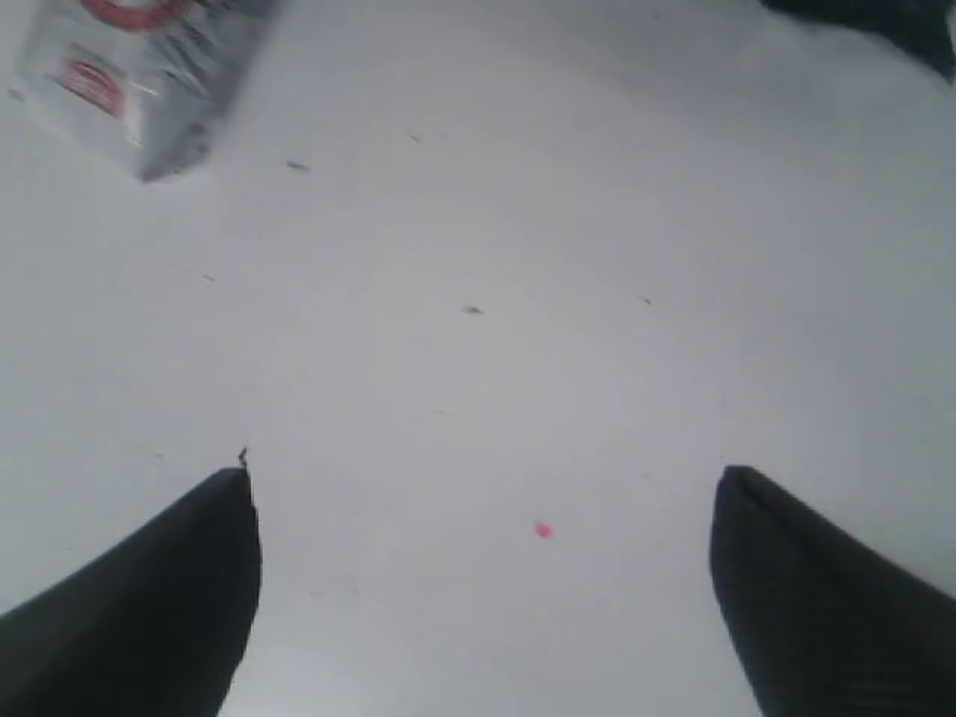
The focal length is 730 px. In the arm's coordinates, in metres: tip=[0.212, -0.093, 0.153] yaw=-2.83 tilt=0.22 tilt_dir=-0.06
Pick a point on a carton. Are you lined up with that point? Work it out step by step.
Carton: at (135, 73)
Spot straight below the gripper: (566, 308)
Offset right in the picture ≈ -0.119 m
Offset up in the picture ≈ 0.073 m
Picture right, in the arm's axes = (cos(yaw), sin(yaw)) = (cos(-2.83), sin(-2.83)) = (-0.952, -0.307)
Picture up, in the arm's axes = (-sin(yaw), cos(yaw)) = (0.307, -0.952)
Move = offset right × picture right + offset up × picture up = -0.119 × (-0.952, -0.307) + 0.073 × (0.307, -0.952) = (0.136, -0.033) m
New position = tip + move = (0.212, -0.093) + (0.136, -0.033) = (0.348, -0.126) m
Distance to move = √(0.136² + (-0.033)²) = 0.140 m
Lined up (within 0.02 m)? 0.140 ≥ 0.02, so no
